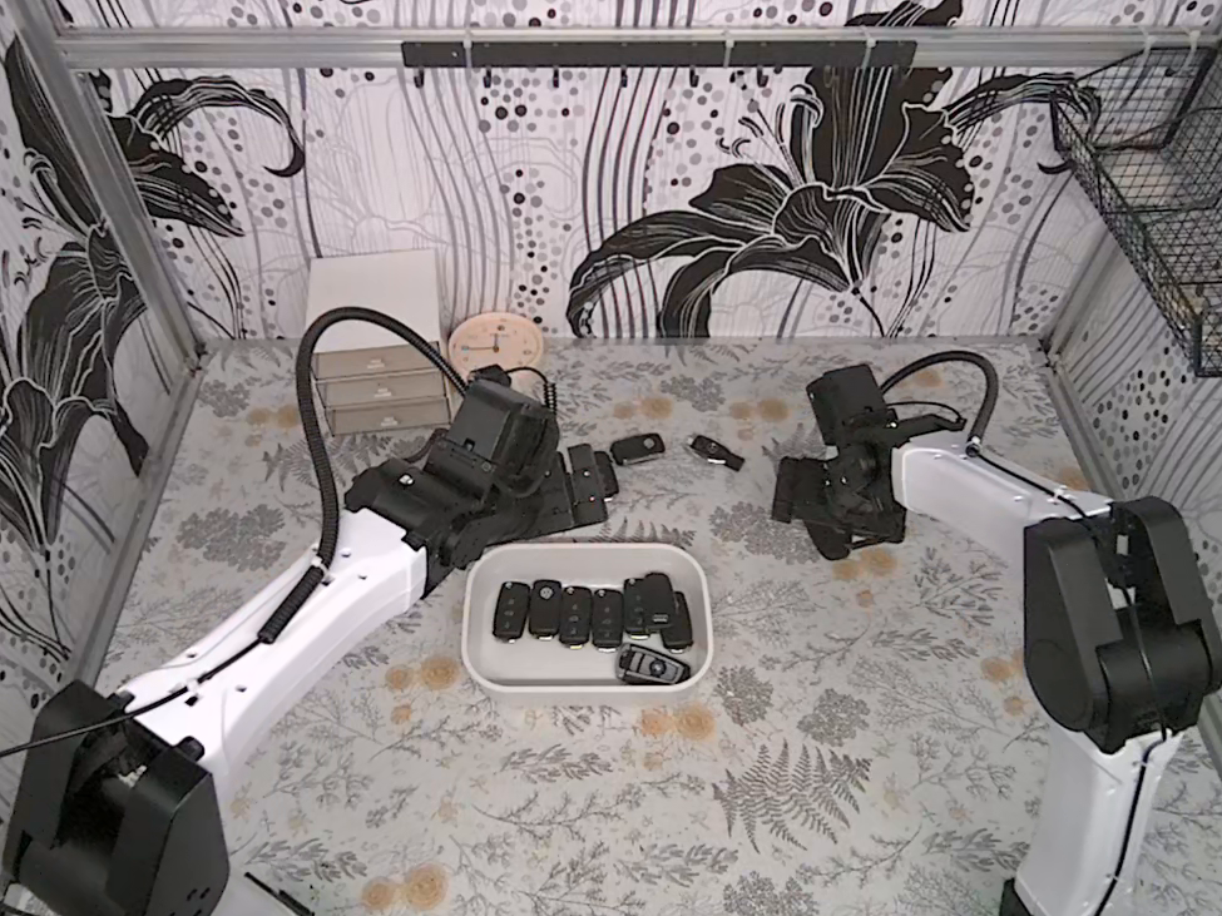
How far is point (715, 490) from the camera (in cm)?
109.6
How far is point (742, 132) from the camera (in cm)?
104.0
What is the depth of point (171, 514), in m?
1.065
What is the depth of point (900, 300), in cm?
122.5
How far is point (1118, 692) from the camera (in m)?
0.528
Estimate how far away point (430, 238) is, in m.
1.150
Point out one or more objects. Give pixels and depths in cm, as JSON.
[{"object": "black car key", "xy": [607, 610], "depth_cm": 96.0}, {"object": "black car key audi", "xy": [649, 598], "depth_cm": 96.7}, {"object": "black car key front", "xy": [574, 604], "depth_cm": 96.8}, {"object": "black car key", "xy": [677, 634], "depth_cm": 95.3}, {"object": "black silver mercedes key", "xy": [708, 447], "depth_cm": 110.7}, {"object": "silver black bmw key", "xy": [637, 663], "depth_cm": 92.7}]
